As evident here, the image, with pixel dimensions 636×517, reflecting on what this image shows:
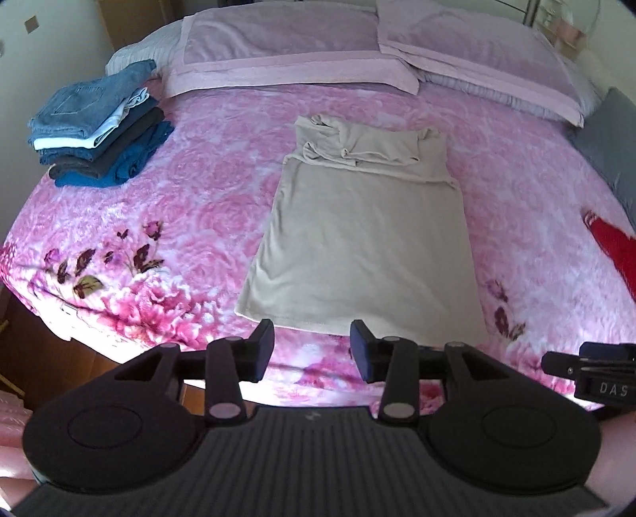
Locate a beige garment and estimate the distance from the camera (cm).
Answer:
(365, 234), 48.9 cm

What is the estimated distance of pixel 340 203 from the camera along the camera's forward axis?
52.3 centimetres

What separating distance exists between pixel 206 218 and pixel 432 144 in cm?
50.1

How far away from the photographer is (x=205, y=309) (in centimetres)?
43.0

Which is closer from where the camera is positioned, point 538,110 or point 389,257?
point 389,257

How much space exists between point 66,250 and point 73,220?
0.263 feet

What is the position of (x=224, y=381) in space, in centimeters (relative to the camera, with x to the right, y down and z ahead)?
(-2.4, 3.2, 7.3)

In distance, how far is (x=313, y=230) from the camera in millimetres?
494

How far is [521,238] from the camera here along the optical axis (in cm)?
49.6

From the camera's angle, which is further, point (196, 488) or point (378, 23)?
point (378, 23)

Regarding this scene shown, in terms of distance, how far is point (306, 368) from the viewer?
1.297ft

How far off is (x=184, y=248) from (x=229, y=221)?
0.094 metres

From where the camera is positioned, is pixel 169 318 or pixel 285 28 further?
pixel 285 28

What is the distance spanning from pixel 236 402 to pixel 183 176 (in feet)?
1.993

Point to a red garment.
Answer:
[614,246]

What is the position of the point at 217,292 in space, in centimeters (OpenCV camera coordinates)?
(-14.9, 4.7, 44.5)

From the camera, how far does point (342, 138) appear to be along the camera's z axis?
1.933 ft

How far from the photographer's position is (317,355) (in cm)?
40.0

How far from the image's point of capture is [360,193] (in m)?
0.536
